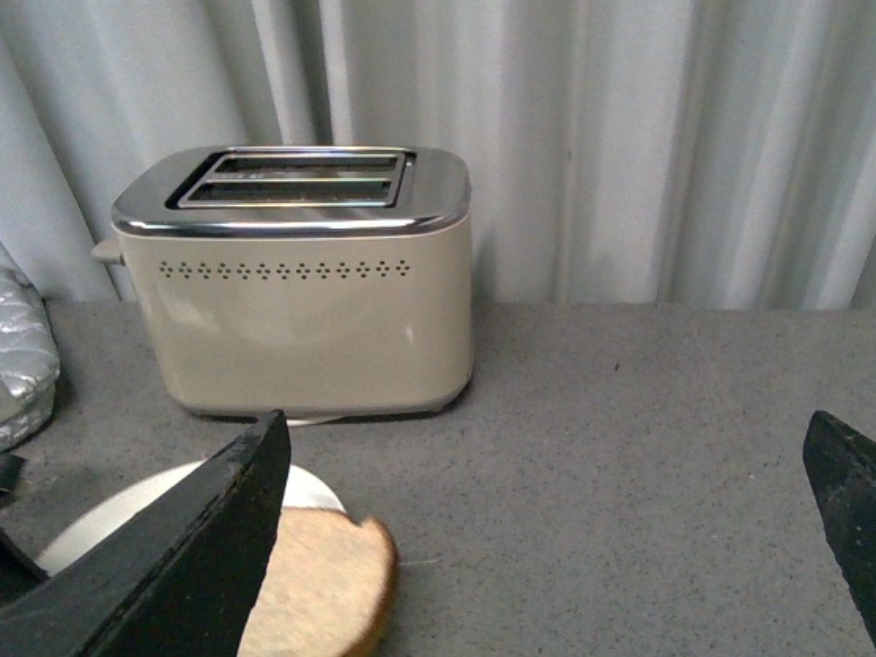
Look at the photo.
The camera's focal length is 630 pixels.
wrist-cam end effector alignment to the bread at pixel (317, 585) ... Left: 9.8 centimetres, down: 23.8 centimetres
end effector approach distance the bread at pixel (317, 585) ... 13.4 centimetres
the toaster at pixel (301, 281) horizontal side vs hand ... Left
the toaster at pixel (301, 281) distance from viewpoint ... 42.8 centimetres
